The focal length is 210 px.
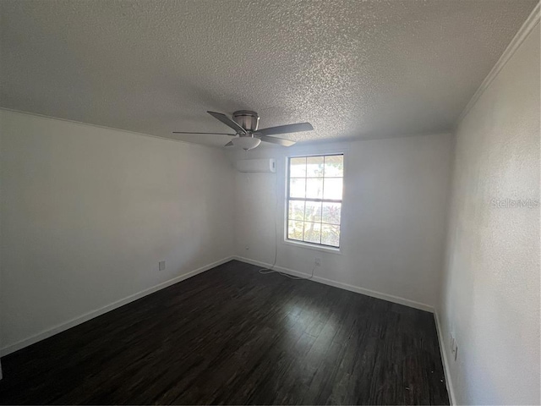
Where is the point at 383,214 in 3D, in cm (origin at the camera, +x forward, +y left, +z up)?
(296, -160, -16)

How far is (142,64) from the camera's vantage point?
113 cm

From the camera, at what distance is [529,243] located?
2.45ft

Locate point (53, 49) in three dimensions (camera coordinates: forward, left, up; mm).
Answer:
(1011, 1049, 742)

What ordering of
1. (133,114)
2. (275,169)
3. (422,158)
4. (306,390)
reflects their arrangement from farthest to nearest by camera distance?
(275,169) > (422,158) > (133,114) > (306,390)

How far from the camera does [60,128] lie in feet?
7.14

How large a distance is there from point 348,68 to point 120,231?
120 inches

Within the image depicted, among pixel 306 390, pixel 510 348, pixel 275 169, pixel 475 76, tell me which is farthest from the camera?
pixel 275 169

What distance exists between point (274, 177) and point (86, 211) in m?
2.70

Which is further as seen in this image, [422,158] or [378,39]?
[422,158]

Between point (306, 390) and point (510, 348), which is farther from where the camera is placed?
point (306, 390)

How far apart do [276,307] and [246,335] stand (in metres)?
0.62

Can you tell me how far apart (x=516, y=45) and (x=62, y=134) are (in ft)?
11.5

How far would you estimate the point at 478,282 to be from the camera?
1.20 metres

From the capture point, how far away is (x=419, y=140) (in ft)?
8.75

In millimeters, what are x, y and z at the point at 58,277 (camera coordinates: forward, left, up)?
(2229, 2259, -798)

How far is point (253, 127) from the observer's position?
1.87 m

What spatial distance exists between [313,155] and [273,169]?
2.49 ft

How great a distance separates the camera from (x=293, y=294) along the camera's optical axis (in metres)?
3.10

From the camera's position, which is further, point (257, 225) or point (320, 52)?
point (257, 225)

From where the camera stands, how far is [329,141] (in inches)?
124

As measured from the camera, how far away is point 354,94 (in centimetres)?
147

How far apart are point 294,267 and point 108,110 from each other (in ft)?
11.0
